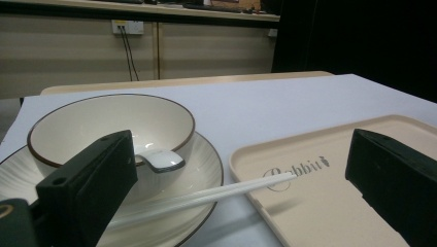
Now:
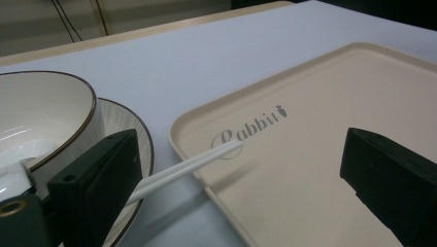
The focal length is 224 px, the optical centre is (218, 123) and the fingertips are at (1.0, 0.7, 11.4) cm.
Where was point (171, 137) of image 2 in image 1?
[231, 163]
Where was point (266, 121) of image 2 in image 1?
[310, 167]
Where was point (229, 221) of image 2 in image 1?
[281, 241]
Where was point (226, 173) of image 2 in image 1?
[276, 202]
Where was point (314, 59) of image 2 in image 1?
[355, 123]
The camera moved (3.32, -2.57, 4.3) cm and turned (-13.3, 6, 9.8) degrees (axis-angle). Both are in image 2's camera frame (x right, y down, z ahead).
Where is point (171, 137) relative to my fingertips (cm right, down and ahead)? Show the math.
Same point in image 1: (231, 163)
Lens distortion: small
Corrected for the turn = (231, 163) rotated by (13.3, -6, -9.8) degrees = (210, 110)
Disparity in x = 210 − 171 = 39 px
Pixels from centre = 210 − 218 = -8 px
Depth = (focal length × move right − pixels from centre × move ahead) / disparity = (224 × 3.32 − (-8) × 4.3) / 39 = (743.68 − (-34.4)) / 39 = 778.08 / 39 = 20.0 cm
Right of the camera = (x − centre x) × depth / focal length = (171 − 218) × 20.0 / 224 = -4.2 cm
Down from the camera = (y − centre y) × depth / focal length = (137 − 123) × 20.0 / 224 = 1.2 cm
From the fingertips = (right, down, depth) − fingertips = (-4.2, 1.2, 20.0) − (1.0, 0.7, 11.4) = (-5.2, 0.5, 8.6) cm
Between the fingers? no
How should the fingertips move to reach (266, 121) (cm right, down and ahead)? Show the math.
Same point in image 1: (310, 167)
Lens distortion: small
Corrected for the turn = (310, 167) rotated by (13.3, -6, -9.8) degrees = (284, 100)
Disparity in y = 100 − 121 = -21 px
Pixels from centre = 100 − 123 = -23 px
Depth = (focal length × move down − pixels from centre × move ahead) / disparity = (224 × (-2.57) − (-23) × 4.3) / (-21) = (-575.68 − (-98.9)) / (-21) = -476.78 / (-21) = 22.7 cm
Right of the camera = (x − centre x) × depth / focal length = (266 − 218) × 22.7 / 224 = 4.9 cm
Down from the camera = (y − centre y) × depth / focal length = (121 − 123) × 22.7 / 224 = -0.2 cm
From the fingertips = (right, down, depth) − fingertips = (4.9, -0.2, 22.7) − (1.0, 0.7, 11.4) = (3.9, -0.9, 11.3) cm
Between the fingers? no
